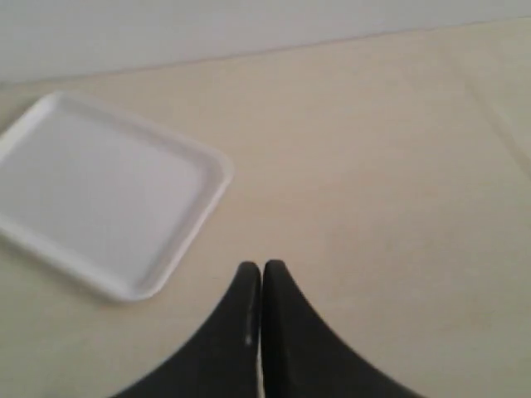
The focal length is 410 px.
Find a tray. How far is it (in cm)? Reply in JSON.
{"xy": [99, 190], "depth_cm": 45.3}
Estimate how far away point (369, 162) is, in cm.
47.5
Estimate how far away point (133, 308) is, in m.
0.388
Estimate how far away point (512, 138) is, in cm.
49.6
